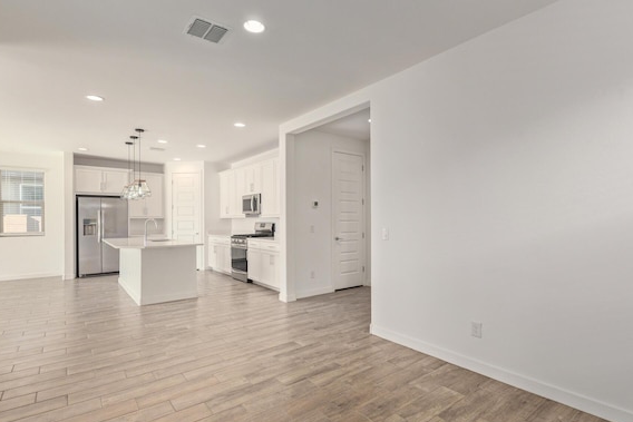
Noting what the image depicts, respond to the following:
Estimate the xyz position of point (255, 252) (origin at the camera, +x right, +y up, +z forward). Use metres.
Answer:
(-1.13, -0.77, 6.25)

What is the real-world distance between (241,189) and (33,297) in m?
3.96

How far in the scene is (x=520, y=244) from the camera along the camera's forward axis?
244cm

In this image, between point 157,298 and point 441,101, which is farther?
point 157,298

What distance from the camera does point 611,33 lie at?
2061 millimetres

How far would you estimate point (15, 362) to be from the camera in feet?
9.76

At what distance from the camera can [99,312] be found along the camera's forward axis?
459 centimetres

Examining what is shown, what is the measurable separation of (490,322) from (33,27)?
4.15m

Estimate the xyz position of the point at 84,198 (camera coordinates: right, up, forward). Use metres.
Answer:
(-5.10, 0.26, 7.49)

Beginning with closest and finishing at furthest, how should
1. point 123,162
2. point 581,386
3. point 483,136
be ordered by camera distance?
1. point 581,386
2. point 483,136
3. point 123,162

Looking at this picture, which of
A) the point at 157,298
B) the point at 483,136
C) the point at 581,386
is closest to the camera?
the point at 581,386

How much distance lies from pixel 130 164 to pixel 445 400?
8.41 metres

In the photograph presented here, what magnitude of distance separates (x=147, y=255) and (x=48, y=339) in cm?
161

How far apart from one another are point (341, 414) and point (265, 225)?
17.2 ft

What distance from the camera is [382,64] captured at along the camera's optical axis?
3159 millimetres

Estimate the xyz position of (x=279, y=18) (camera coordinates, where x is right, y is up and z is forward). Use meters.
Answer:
(-0.26, 1.38, 2.45)

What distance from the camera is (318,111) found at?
4.41 meters

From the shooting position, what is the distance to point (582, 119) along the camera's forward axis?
2.16 m

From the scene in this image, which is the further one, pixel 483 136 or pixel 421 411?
pixel 483 136

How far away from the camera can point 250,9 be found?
2344mm

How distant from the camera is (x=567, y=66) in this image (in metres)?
2.23

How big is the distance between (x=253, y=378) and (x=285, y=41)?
2.72 metres

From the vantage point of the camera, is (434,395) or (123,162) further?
(123,162)
